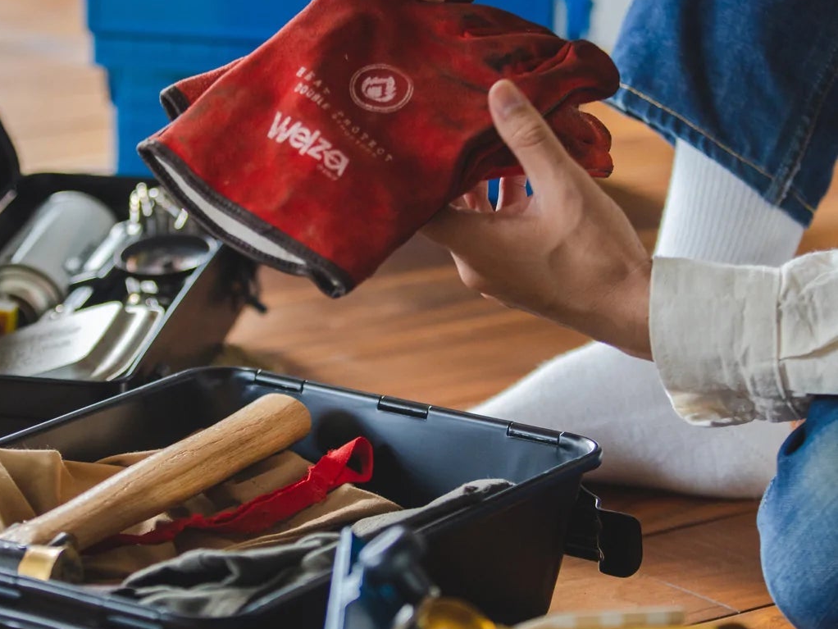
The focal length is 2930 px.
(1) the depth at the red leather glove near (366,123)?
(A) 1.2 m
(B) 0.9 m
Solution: (A) 1.2 m
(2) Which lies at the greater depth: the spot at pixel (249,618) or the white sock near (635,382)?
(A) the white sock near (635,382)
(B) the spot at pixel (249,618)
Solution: (A) the white sock near (635,382)
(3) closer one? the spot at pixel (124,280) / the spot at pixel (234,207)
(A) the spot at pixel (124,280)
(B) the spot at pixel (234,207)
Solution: (B) the spot at pixel (234,207)
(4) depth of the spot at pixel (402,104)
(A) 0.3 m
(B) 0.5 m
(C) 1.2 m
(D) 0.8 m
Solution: (C) 1.2 m
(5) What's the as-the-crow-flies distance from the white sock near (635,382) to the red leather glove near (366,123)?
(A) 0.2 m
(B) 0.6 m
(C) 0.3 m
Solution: (C) 0.3 m
